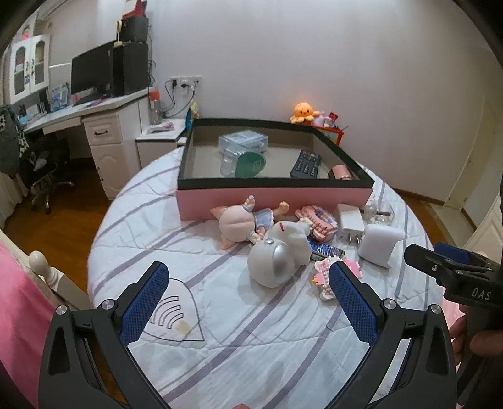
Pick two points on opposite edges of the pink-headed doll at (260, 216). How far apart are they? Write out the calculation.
Physical size ~ 8.1 cm
Opposite edges: (220, 230), (289, 207)
Size in pixels = sqrt((289 - 220)**2 + (230 - 207)**2) = 73 px
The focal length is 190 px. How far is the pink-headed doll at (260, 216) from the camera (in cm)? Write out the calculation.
Distance from the camera = focal length * physical size / size in pixels = 190 * 8.1 / 73 = 21.1 cm
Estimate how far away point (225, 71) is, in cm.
112.6
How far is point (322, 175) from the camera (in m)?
0.344
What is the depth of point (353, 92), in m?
1.163
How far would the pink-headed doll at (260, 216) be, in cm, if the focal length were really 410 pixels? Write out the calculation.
Distance from the camera = focal length * physical size / size in pixels = 410 * 8.1 / 73 = 45.5 cm
